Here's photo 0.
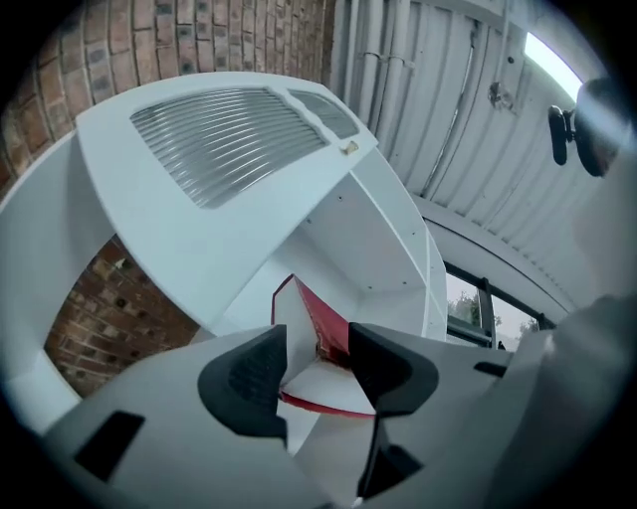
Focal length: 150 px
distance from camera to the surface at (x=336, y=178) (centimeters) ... 22.2
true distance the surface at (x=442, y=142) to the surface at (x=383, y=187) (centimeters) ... 121.7
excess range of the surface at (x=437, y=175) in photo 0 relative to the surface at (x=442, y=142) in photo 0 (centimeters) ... 23.3
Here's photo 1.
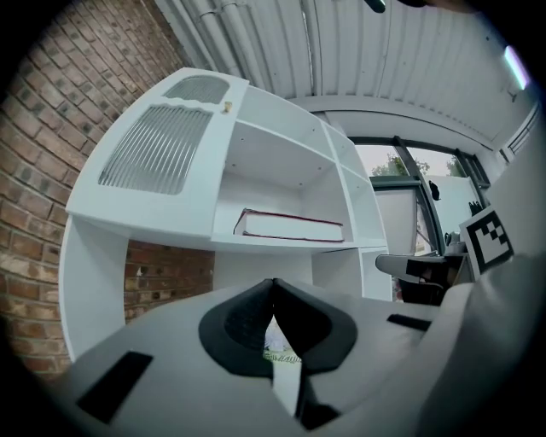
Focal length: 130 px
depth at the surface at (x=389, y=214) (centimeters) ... 116.2
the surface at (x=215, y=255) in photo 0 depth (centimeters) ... 10.2
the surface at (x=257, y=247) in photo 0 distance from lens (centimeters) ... 12.4
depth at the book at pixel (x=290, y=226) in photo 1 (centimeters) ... 27.7
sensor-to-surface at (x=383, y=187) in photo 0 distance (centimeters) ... 55.1
